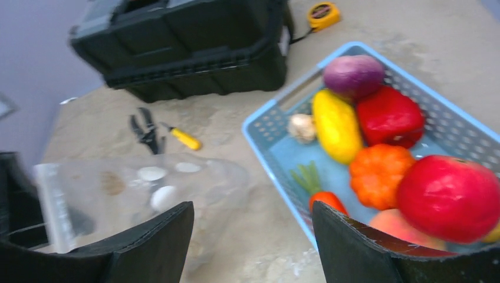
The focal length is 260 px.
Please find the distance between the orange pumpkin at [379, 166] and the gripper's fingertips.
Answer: 8 inches
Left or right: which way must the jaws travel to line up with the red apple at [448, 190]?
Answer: Right
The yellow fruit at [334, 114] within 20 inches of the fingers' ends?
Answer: Yes
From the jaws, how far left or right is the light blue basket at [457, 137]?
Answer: Right: 9 inches
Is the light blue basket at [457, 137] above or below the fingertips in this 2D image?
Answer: Above
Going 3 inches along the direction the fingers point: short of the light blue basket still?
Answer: Yes
